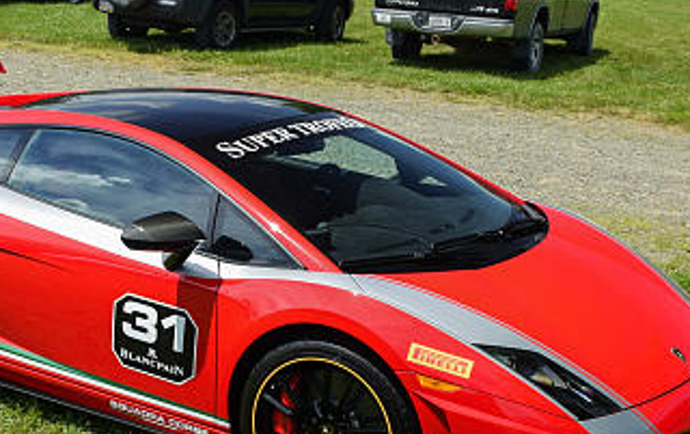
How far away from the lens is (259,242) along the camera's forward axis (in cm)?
393

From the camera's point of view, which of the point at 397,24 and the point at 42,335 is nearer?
the point at 42,335

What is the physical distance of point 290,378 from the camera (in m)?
3.80

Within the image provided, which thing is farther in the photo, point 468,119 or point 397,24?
point 397,24

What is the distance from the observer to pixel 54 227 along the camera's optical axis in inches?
167

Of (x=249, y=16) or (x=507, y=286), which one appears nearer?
(x=507, y=286)

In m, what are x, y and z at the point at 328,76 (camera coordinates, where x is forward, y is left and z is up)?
(14.50, 0.21, 1.82)

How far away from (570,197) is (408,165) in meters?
4.23

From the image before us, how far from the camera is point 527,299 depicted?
3914 millimetres

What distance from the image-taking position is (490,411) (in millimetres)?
3514

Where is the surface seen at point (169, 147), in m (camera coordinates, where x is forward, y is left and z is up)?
(4.22, 0.66, 0.26)

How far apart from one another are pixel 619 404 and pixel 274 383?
1.13m

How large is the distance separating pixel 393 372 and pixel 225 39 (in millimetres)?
13138

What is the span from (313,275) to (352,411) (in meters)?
0.46

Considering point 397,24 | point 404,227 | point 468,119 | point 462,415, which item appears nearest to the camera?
point 462,415

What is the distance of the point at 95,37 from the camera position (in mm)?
16677

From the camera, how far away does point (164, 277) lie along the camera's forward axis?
13.1 feet

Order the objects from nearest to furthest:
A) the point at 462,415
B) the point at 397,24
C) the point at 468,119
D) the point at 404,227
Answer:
1. the point at 462,415
2. the point at 404,227
3. the point at 468,119
4. the point at 397,24

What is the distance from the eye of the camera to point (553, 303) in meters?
3.96

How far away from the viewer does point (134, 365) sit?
4.11 m

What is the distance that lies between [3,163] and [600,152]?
284 inches

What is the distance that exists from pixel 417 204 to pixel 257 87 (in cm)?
931

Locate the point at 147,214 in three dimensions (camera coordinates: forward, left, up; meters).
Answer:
(4.14, 0.73, 0.01)
